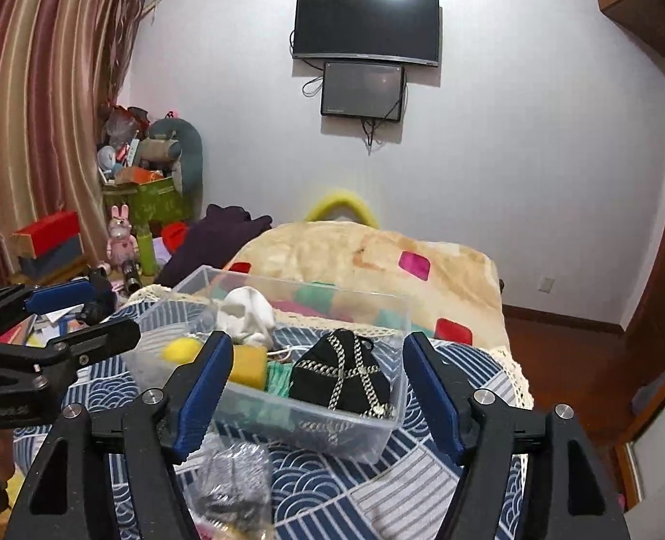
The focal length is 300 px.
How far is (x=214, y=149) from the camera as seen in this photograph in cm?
159.3

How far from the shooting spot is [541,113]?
1.086 meters

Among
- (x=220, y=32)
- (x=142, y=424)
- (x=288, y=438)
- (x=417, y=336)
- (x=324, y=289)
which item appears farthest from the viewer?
(x=220, y=32)

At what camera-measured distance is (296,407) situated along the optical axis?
18.1 centimetres

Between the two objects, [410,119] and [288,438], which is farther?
[410,119]

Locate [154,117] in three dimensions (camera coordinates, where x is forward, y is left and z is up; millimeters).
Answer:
(1569, 1190, 1032)

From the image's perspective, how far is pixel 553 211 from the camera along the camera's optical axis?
1276mm

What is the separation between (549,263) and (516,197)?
0.454m

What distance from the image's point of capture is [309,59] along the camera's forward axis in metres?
1.256

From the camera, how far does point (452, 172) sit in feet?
4.455

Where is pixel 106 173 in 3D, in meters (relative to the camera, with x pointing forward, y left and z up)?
(1.352, 1.350, 0.584)

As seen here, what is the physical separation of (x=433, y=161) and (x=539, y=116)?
2.176 ft

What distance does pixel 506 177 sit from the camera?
128.6 cm

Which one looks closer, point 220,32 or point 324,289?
point 324,289

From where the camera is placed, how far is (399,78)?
1158 millimetres

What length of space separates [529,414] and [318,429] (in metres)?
0.160

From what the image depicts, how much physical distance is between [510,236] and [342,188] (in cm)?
95.1

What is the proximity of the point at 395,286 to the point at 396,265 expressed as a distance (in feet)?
0.331

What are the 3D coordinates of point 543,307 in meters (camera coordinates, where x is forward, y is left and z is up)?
(1.509, -1.314, -0.235)

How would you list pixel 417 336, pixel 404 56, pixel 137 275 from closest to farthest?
pixel 417 336 → pixel 137 275 → pixel 404 56

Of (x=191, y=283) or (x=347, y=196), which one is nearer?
(x=191, y=283)

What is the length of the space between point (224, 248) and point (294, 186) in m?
0.891

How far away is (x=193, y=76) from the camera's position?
140.5cm
